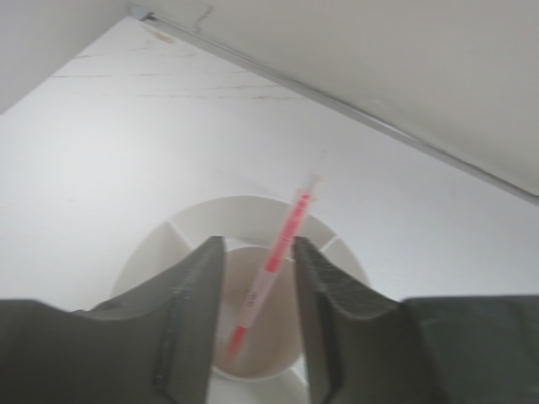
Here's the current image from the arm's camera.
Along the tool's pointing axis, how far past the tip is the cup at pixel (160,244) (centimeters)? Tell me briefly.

Something like 2.2 cm.

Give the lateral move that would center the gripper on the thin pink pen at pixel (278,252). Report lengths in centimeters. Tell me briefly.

That's 0.9 cm to the right.

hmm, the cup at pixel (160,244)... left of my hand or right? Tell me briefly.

Should be left.

